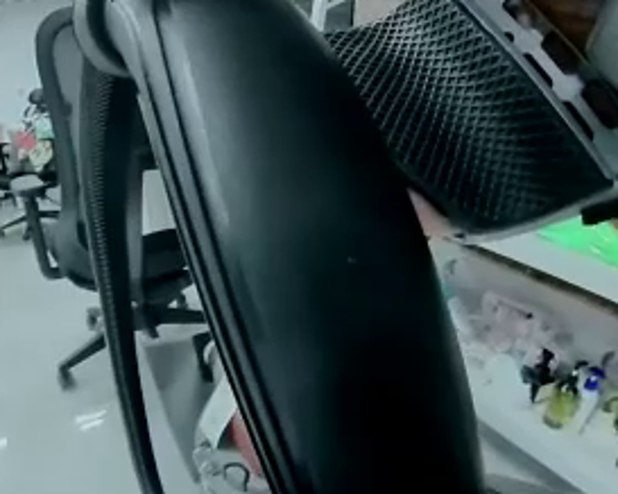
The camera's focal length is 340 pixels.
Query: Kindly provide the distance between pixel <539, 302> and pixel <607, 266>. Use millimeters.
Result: 606 mm
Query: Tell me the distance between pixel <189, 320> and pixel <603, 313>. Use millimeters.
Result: 1462 mm
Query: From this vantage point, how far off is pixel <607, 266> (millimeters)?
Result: 484 mm
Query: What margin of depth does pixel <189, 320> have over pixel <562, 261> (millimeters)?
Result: 678 mm
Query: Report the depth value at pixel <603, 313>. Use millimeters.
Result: 859 mm
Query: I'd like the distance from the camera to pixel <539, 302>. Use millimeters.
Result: 1008 mm
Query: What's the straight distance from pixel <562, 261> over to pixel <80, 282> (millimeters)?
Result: 1107 mm
